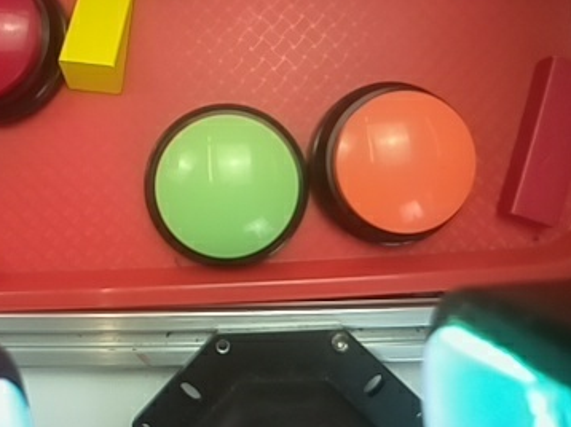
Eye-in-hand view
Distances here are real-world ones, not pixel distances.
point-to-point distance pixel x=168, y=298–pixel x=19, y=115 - 14.5 cm
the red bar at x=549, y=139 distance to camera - 33.9 cm
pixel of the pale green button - x=225, y=184
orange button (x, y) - x=399, y=163
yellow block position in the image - x=99, y=34
